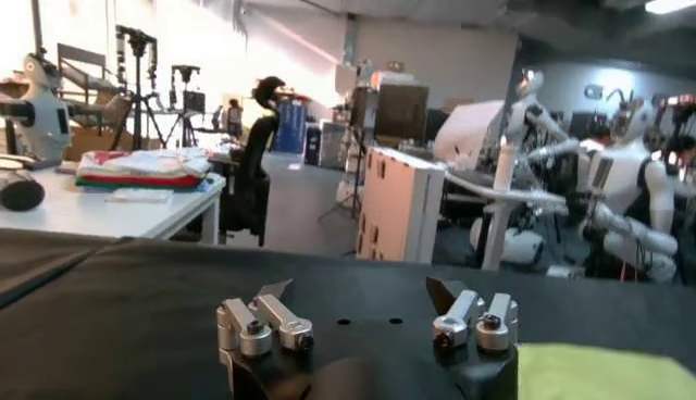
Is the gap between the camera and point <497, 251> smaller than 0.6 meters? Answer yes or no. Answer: No
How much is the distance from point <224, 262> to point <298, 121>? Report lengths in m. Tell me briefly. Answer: The distance is about 6.94 meters.
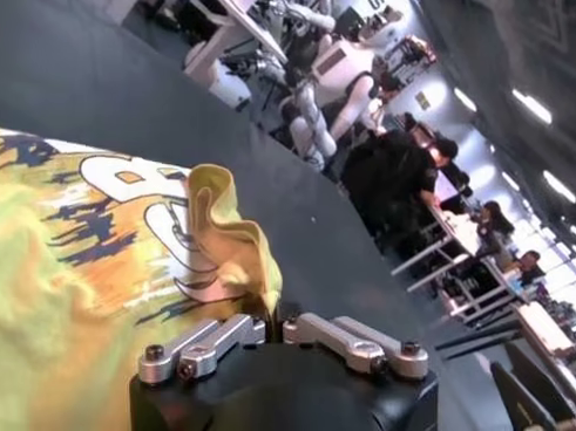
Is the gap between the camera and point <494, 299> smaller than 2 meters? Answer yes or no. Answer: No
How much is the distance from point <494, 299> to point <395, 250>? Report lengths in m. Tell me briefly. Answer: The distance is about 1.05 meters.
